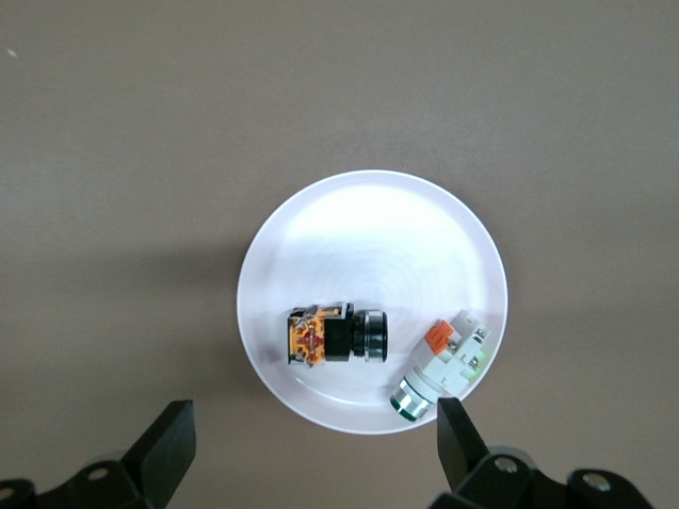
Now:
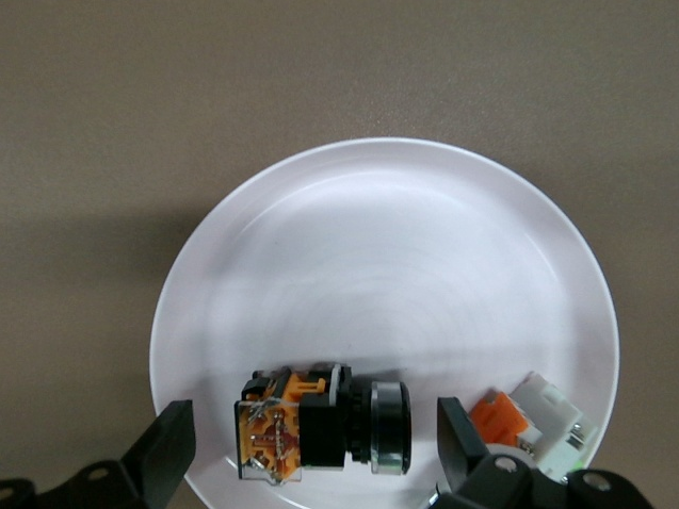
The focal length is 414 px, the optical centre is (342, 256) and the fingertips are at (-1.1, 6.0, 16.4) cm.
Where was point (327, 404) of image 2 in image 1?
[340, 318]
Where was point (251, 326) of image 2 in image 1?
[294, 279]
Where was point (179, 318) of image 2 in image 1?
[254, 274]
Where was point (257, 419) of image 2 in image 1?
[299, 328]
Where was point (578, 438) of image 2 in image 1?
[480, 337]
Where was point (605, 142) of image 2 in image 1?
[502, 172]
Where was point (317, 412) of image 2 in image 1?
[334, 322]
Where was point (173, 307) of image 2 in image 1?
[252, 266]
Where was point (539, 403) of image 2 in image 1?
[463, 323]
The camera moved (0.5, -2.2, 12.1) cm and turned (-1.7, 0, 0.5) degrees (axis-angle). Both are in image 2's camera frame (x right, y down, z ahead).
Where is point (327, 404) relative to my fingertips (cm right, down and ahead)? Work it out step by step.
In image 1: (340, 318)
Lens distortion: small
Without the rotation = (340, 318) rotated by (1.7, 0, -0.5) degrees = (340, 306)
Shift in y = 306 - 404 = -98 px
Pixels from centre = 306 - 256 = 50 px
Depth = (focal length * move down - pixels from centre * move ahead) / shift = (414 * (-2.2) - 50 * 12.1) / (-98) = (-910.8 - 605) / (-98) = -1515.8 / (-98) = 15.5 cm
Right of the camera = (x - centre x) * depth / focal length = (327 - 342) * 15.5 / 414 = -0.6 cm
Down from the camera = (y - centre y) * depth / focal length = (404 - 256) * 15.5 / 414 = 5.5 cm
From the fingertips = (right, down, depth) - fingertips = (-0.6, 5.5, 15.5) - (-1.1, 6.0, 16.4) = (0.5, -0.5, -0.9) cm
Between the fingers? yes
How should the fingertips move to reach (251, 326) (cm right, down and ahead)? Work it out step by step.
In image 1: (294, 279)
Lens distortion: small
Without the rotation = (294, 279) rotated by (1.7, 0, -0.5) degrees = (294, 267)
Shift in y = 267 - 326 = -59 px
Pixels from centre = 267 - 256 = 11 px
Depth = (focal length * move down - pixels from centre * move ahead) / shift = (414 * (-2.2) - 11 * 12.1) / (-59) = (-910.8 - 133.1) / (-59) = -1043.9 / (-59) = 17.7 cm
Right of the camera = (x - centre x) * depth / focal length = (251 - 342) * 17.7 / 414 = -3.9 cm
Down from the camera = (y - centre y) * depth / focal length = (326 - 256) * 17.7 / 414 = 3.0 cm
From the fingertips = (right, down, depth) - fingertips = (-3.9, 3.0, 17.7) - (-1.1, 6.0, 16.4) = (-2.8, -3.0, 1.3) cm
Between the fingers? no
